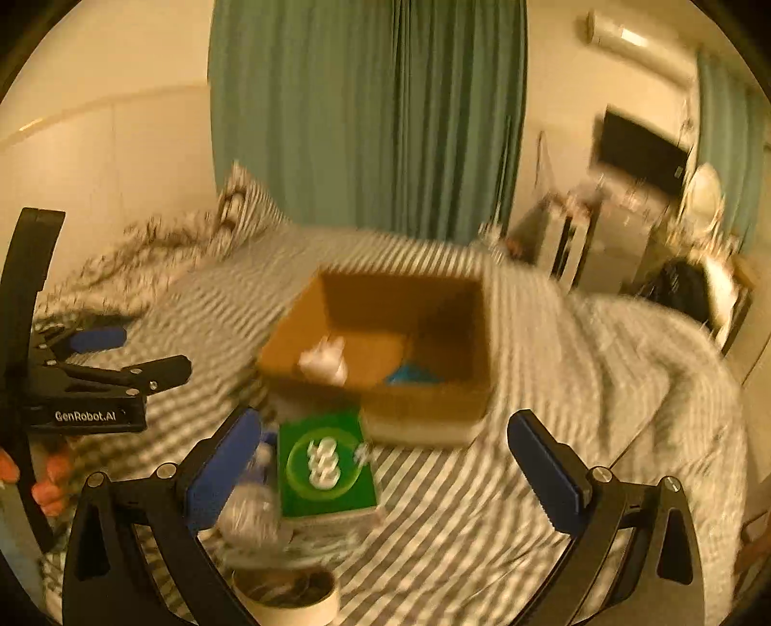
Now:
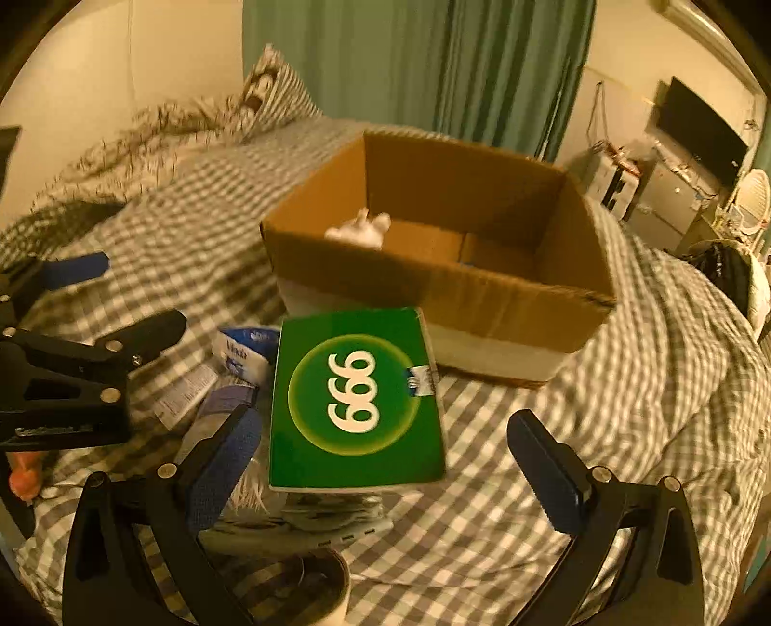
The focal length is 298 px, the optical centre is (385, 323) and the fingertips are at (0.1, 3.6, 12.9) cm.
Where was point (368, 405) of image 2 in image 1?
[333, 470]
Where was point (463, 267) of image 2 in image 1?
[379, 388]
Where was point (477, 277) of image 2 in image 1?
[388, 394]
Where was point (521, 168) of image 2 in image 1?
[441, 283]
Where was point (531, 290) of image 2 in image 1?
[424, 396]
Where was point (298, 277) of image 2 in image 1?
[282, 392]
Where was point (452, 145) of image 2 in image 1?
[387, 275]
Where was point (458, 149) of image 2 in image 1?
[392, 278]
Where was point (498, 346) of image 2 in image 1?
[419, 428]
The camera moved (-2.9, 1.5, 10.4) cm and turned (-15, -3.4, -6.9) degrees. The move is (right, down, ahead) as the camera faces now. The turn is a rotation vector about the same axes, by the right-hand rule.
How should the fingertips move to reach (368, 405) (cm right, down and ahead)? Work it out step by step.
In image 1: (333, 470)
Lens distortion: too large to triangulate
Depth ~ 12.6 cm
Right of the camera = (x - centre x) * depth / focal length = (368 - 385) * 12.6 / 298 = -0.7 cm
Down from the camera = (y - centre y) * depth / focal length = (405 - 323) * 12.6 / 298 = 3.5 cm
From the fingertips = (right, down, depth) - fingertips = (-0.7, 3.5, 12.6) - (0.1, 3.6, 12.9) = (-0.8, -0.1, -0.3) cm
Between the fingers? yes
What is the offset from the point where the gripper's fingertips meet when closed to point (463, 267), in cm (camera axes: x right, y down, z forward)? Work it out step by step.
In image 1: (379, 388)
Lens distortion: small
Corrected for the turn = (379, 388) rotated by (15, 3.4, 6.9) degrees = (394, 309)
Shift in x = 394 - 463 = -69 px
Pixels from centre = 394 - 385 = 9 px
Depth = (focal length * move right - pixels from centre * move ahead) / shift = (298 * (-2.9) - 9 * 10.4) / (-69) = (-864.2 - 93.6) / (-69) = -957.8 / (-69) = 13.9 cm
Right of the camera ~ 3.8 cm
Down from the camera ~ -2.7 cm
From the fingertips = (right, down, depth) - fingertips = (3.8, -2.7, 13.9) - (0.1, 3.6, 12.9) = (3.7, -6.3, 1.0) cm
Between the fingers? no
